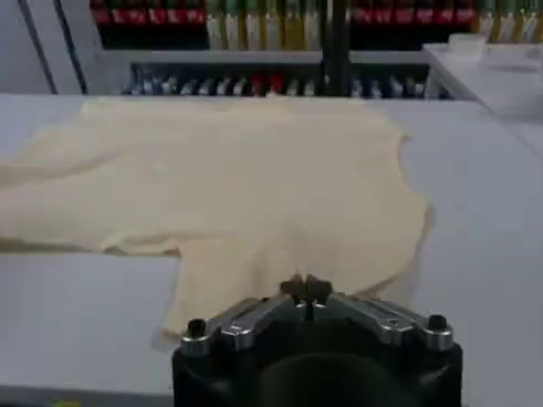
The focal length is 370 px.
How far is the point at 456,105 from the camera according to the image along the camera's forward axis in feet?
2.18

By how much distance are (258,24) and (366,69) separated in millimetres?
492

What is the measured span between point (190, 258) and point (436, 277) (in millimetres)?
223

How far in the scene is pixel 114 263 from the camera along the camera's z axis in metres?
0.35

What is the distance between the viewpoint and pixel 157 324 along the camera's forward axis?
28.6 centimetres

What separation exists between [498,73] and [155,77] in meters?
1.33

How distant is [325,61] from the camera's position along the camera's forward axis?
1.32 metres

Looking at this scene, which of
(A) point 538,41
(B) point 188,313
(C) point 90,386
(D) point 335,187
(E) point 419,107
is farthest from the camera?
(A) point 538,41

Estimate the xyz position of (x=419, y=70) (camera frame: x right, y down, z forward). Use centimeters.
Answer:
(61.4, -55.1, 148.2)

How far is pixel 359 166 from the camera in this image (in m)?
0.48

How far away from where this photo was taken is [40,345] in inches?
10.87

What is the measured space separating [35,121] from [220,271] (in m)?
0.53

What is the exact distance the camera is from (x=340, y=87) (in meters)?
1.33

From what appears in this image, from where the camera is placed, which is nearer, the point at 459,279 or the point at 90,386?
the point at 90,386

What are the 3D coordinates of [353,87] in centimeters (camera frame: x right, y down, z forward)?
(32.9, -46.1, 145.4)

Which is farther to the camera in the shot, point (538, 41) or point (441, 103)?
point (538, 41)

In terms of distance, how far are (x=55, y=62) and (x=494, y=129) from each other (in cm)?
231.2

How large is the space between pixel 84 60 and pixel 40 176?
46.09 inches

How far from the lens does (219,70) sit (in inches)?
64.69

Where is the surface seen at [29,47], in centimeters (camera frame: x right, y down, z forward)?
(-133.0, -86.0, 211.2)

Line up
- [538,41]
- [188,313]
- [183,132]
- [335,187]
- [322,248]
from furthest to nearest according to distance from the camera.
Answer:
[538,41] > [183,132] > [335,187] > [322,248] > [188,313]

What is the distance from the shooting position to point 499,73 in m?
0.85
